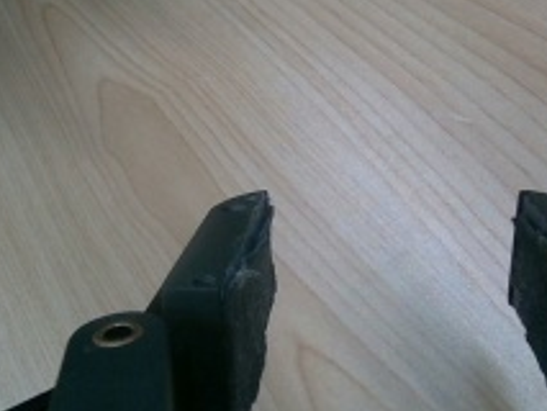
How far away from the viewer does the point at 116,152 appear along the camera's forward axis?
195 mm

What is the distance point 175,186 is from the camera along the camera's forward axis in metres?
0.182

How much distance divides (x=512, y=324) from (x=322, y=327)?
49 mm

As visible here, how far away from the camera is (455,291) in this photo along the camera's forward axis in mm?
142

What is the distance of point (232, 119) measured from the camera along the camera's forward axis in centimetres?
19.0

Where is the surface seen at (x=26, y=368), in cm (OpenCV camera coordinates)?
(-6.7, 4.5, 16.3)

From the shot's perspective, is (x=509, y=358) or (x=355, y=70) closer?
(x=509, y=358)

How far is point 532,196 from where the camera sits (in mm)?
93

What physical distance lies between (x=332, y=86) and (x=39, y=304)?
0.112m

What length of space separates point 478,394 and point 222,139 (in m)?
0.110

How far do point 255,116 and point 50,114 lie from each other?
0.078 m

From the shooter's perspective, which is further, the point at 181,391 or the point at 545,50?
the point at 545,50

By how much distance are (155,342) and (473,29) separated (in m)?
0.161

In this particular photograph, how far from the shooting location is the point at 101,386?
63 millimetres

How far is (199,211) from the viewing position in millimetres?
175

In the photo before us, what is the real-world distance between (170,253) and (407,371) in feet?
0.252

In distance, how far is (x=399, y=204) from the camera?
6.24 inches

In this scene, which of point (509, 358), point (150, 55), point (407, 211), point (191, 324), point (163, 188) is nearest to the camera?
point (191, 324)

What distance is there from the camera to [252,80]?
19.7 cm

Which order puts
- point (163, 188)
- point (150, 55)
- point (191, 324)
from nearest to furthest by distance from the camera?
point (191, 324)
point (163, 188)
point (150, 55)

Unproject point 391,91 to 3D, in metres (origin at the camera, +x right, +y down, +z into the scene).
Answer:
(0.039, -0.038, 0.180)

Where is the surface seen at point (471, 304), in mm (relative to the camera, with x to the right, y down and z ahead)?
(51, 26, 139)

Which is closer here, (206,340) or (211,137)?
(206,340)
